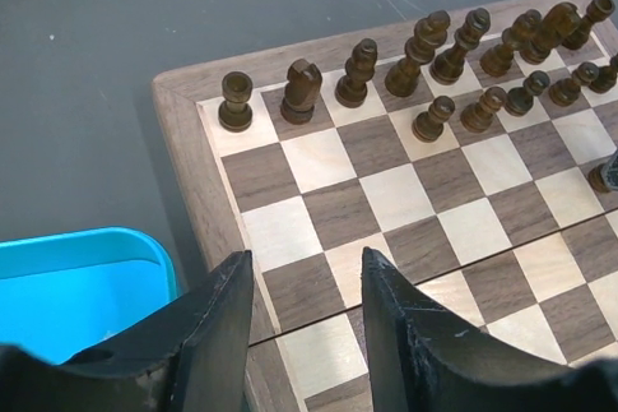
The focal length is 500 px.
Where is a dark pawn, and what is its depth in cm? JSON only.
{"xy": [427, 126], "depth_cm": 25.4}
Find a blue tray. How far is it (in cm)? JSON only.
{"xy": [54, 296], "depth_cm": 23.0}
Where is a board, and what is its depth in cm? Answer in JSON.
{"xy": [492, 220], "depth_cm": 25.1}
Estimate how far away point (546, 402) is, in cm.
4.0
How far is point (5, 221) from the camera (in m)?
0.240
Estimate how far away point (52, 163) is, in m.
0.254
